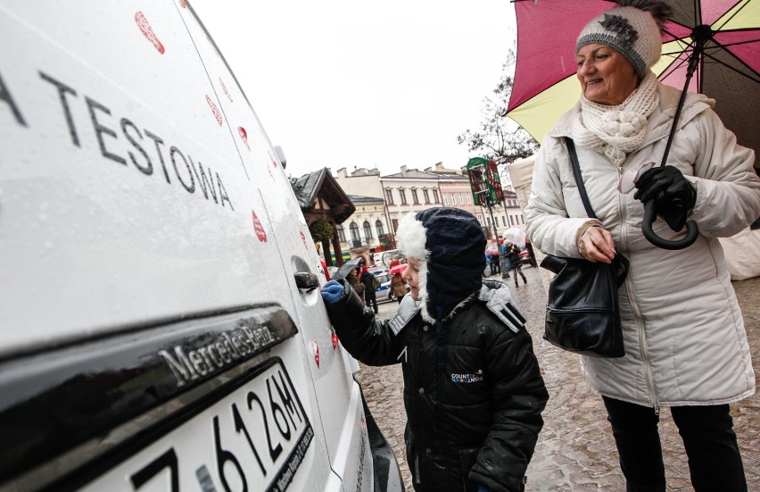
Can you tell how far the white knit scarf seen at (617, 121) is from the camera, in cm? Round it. around 148 cm
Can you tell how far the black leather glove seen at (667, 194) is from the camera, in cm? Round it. around 133 cm
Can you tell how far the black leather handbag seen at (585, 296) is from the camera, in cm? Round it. around 149 cm
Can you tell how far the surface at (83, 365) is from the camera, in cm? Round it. around 59 cm
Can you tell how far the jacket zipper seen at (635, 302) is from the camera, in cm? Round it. around 149 cm
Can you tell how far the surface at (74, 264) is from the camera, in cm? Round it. around 62 cm
